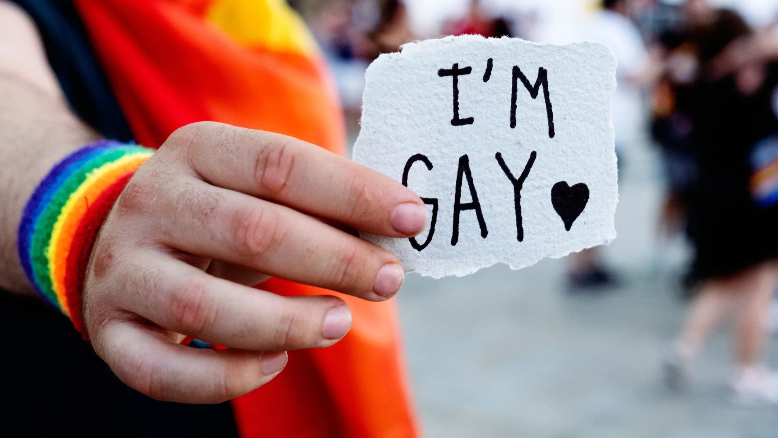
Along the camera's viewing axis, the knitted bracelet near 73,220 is 13.4 inches out.
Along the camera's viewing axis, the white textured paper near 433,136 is 13.3 inches out.
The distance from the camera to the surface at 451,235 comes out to 13.5 inches.
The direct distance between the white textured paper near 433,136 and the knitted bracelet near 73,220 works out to 5.6 inches.
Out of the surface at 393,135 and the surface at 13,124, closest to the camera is the surface at 393,135.
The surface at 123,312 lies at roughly 12.3 inches from the camera.
